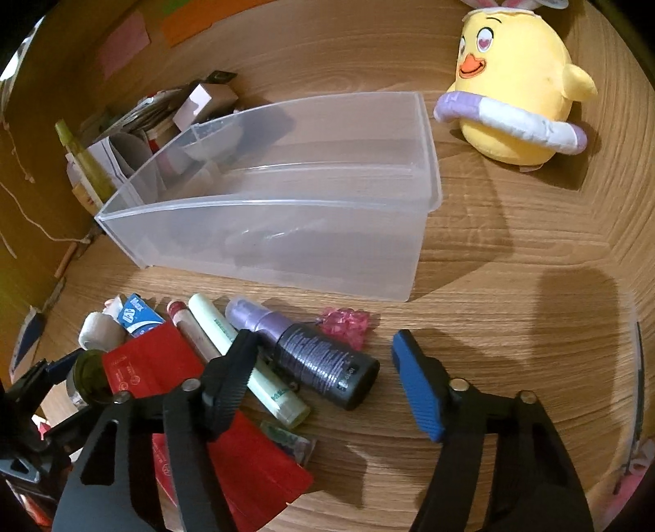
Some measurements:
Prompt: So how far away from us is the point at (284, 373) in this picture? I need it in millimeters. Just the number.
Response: 120

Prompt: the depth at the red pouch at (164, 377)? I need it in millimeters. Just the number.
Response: 103

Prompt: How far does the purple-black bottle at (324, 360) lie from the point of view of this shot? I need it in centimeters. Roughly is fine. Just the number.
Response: 10

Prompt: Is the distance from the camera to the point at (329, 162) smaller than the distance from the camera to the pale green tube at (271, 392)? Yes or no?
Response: no

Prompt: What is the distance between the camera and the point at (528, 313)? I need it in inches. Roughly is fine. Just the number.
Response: 4

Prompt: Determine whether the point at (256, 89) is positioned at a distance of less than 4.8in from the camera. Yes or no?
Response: no

